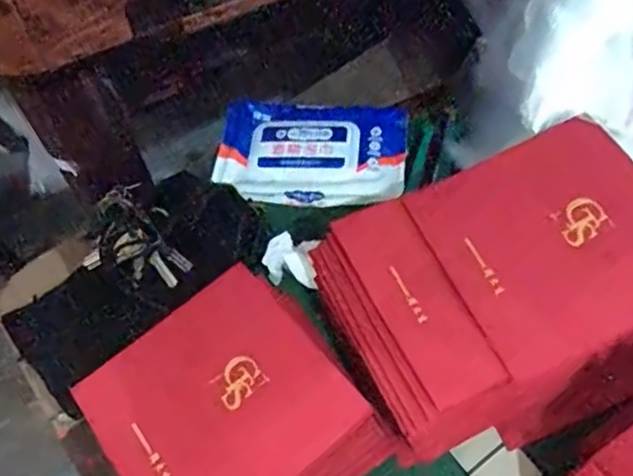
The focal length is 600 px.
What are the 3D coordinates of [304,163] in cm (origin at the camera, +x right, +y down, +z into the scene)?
(-1.0, -6.4, 51.4)

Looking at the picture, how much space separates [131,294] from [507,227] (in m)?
0.280

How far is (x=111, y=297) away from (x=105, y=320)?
0.019 meters

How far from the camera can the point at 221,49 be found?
45.7 cm

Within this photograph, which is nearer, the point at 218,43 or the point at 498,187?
the point at 498,187

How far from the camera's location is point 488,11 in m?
0.468

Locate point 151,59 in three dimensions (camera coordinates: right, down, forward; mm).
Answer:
(-119, -129, 432)

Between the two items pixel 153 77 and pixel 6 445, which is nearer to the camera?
pixel 153 77

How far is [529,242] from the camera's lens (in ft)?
1.228

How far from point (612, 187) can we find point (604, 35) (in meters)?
0.108

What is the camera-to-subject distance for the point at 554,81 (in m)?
0.410

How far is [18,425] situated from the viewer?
93.2cm

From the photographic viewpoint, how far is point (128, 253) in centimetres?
45.7

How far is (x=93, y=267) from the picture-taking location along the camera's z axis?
46.3cm

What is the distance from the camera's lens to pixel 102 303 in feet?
1.510

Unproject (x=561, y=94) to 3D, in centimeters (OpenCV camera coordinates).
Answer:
(16.8, -9.8, 40.9)

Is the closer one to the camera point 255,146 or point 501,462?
point 501,462

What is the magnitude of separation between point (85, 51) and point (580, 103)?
33.6cm

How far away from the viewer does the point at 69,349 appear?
45.5 centimetres

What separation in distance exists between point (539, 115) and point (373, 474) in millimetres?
268

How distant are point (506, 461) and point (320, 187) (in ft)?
0.815

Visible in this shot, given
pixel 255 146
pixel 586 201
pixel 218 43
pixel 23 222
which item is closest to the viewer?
pixel 586 201

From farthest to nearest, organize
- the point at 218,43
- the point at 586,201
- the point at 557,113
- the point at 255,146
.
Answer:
1. the point at 255,146
2. the point at 218,43
3. the point at 557,113
4. the point at 586,201
